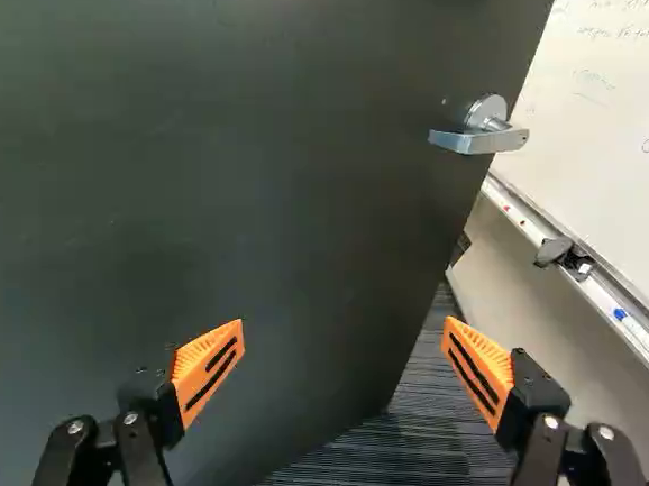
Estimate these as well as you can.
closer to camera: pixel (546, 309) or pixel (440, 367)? Pixel (546, 309).
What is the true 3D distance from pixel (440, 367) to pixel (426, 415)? 24.0 cm.
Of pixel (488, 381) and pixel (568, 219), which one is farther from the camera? Pixel (568, 219).
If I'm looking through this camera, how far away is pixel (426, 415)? 96.8 cm.
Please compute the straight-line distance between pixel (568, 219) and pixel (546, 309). 37.5 cm.
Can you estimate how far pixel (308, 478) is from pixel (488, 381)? 97.1 cm.
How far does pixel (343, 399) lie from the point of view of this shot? 78.3 cm.
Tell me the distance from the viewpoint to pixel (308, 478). 79.3 cm.
